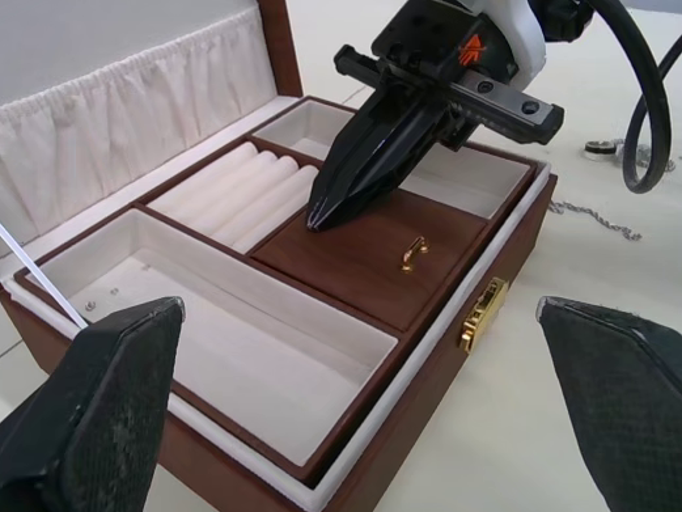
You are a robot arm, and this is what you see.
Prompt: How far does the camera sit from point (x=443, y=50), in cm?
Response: 20.6 cm

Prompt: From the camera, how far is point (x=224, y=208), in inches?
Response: 10.1 in

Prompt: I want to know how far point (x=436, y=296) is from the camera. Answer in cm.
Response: 19.7 cm

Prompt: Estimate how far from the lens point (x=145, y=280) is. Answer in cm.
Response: 24.3 cm

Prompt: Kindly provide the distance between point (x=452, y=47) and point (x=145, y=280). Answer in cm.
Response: 17.1 cm

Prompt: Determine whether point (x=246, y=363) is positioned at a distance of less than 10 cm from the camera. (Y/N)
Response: N

